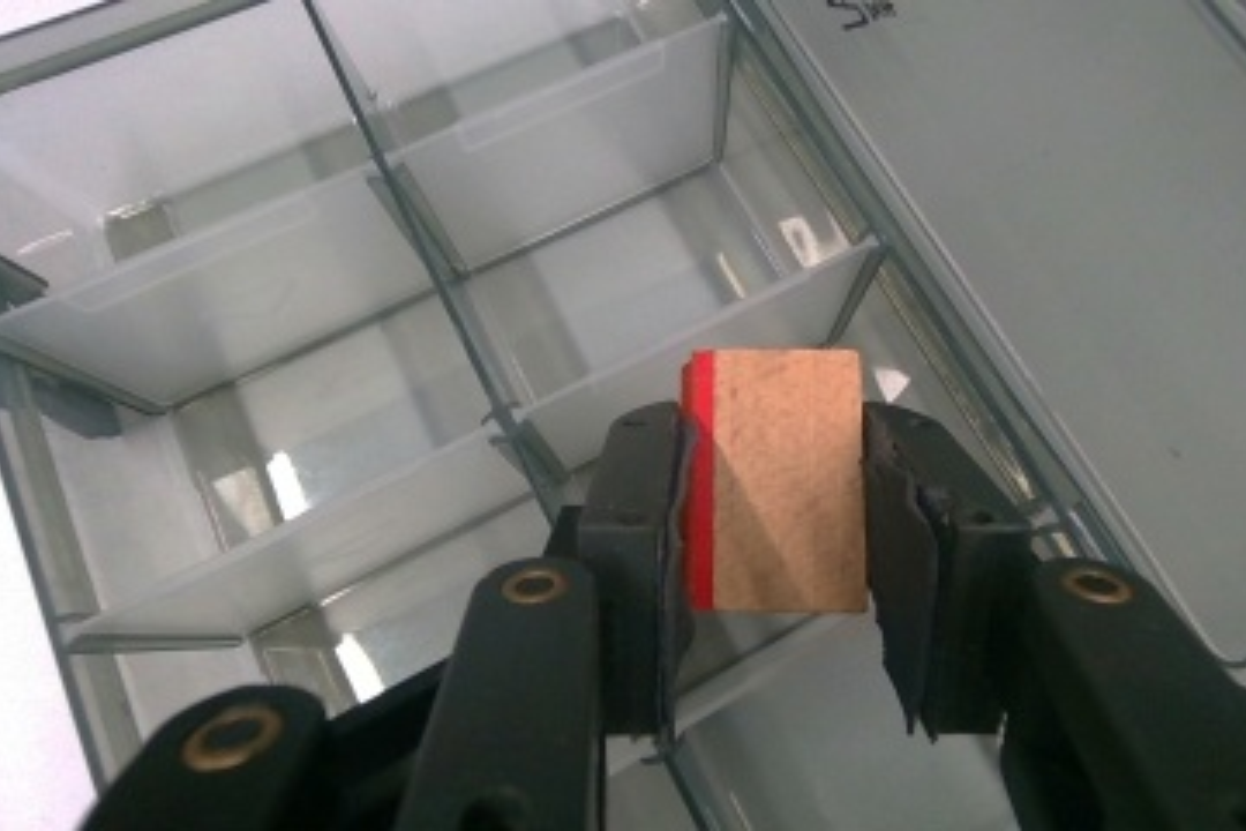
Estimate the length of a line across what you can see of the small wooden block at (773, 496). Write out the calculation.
True span ≈ 3.1 cm
Edges: (773, 351), (773, 611)
Span in the image = 611 - 351 = 260 px
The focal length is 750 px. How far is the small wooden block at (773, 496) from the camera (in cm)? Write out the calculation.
Depth = focal length × true span / span in the image = 750 × 3.1 / 260 = 8.9 cm
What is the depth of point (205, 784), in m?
0.050
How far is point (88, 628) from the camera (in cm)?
9.8
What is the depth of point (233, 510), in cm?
14.3
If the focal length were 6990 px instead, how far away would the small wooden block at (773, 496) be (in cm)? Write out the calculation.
Depth = focal length × true span / span in the image = 6990 × 3.1 / 260 = 83.3 cm
